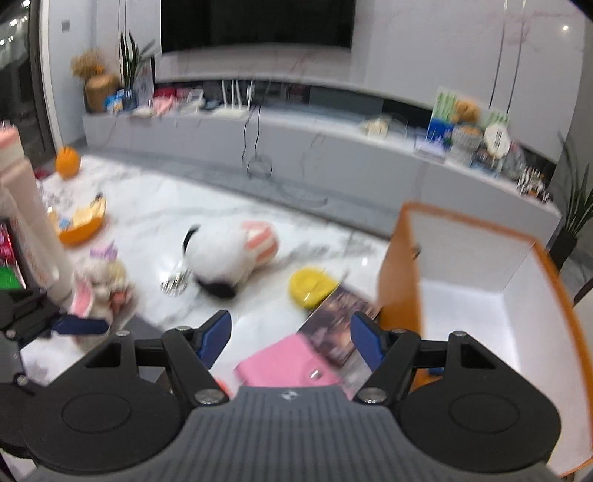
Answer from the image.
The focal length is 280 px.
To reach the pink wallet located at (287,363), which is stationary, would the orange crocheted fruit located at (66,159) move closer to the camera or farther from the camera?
closer
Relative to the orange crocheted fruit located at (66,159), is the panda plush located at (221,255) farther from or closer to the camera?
closer
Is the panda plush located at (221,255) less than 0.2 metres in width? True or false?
true
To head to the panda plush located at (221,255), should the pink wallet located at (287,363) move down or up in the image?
up
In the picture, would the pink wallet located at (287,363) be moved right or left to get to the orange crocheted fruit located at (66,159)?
left
